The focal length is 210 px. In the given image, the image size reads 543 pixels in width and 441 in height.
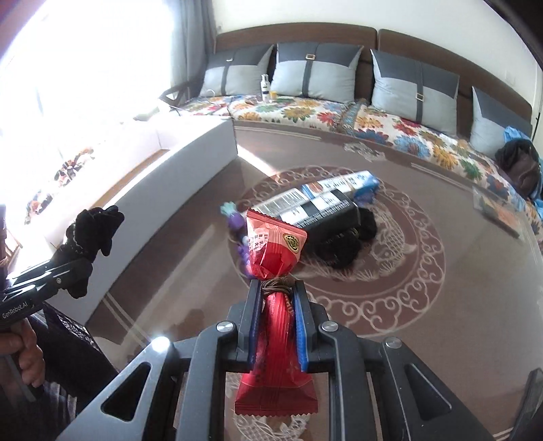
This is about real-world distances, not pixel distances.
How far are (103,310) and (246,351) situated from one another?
0.306m

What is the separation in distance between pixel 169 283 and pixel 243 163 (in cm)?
29.7

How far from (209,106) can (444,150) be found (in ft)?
4.276

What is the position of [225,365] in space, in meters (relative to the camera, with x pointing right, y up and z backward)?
(-0.018, -0.048, -0.063)

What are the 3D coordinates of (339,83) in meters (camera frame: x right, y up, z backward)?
(0.368, 0.848, -0.926)

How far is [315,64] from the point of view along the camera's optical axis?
908 mm

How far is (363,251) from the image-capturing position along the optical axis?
273 mm

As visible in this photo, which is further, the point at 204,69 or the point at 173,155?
the point at 204,69

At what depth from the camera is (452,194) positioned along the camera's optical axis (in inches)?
13.65

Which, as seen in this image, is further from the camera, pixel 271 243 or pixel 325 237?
pixel 325 237

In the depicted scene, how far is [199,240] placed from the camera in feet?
0.997

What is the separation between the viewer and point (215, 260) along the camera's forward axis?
278 mm

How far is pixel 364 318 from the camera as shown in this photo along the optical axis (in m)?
0.212

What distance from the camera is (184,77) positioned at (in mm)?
1285

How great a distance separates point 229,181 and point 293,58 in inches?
44.93

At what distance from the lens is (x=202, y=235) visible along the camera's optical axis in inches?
12.16

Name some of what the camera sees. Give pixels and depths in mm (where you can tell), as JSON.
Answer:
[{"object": "purple toy", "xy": [234, 217], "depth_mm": 288}, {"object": "blue box", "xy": [353, 183], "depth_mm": 335}, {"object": "patterned glass table", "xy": [424, 305]}, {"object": "cushioned sofa", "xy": [305, 108], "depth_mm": 897}, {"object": "red snack packet", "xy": [275, 244], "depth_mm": 115}]

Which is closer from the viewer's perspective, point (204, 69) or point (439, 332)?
point (439, 332)
